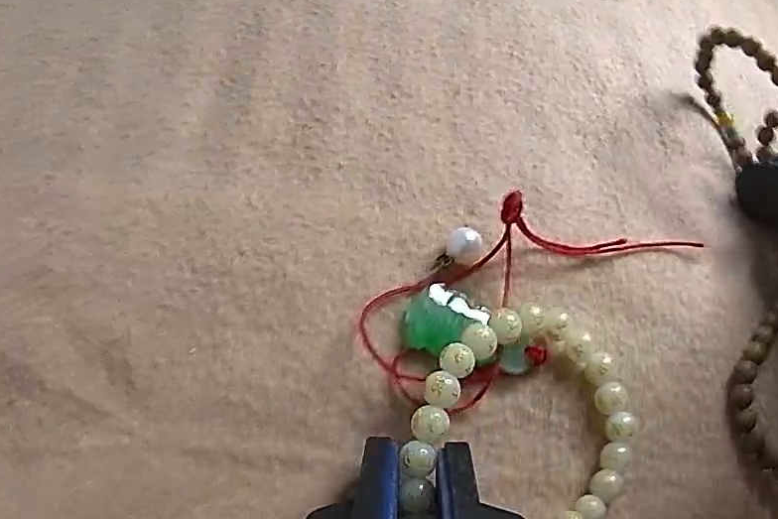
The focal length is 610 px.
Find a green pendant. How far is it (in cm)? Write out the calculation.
Location: (435, 320)
Endpoints: (402, 340), (466, 298)
Size in pixels = √((466 - 402)² + (340 - 298)²) = 77 px
Real size ≈ 1.8 cm
Distance from the camera = focal length · real size / size in pixels = 610 · 1.8 / 77 = 14.3 cm
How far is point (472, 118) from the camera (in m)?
0.165
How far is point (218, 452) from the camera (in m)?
0.121
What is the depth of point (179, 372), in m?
0.124
